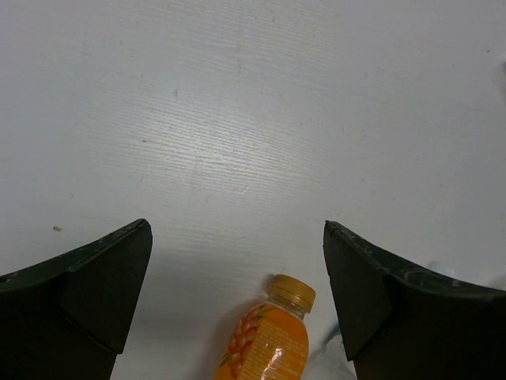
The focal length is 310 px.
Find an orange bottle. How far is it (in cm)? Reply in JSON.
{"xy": [267, 347], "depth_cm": 23.0}
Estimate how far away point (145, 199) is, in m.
0.268
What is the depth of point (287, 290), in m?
0.259
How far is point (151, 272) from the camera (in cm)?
26.8
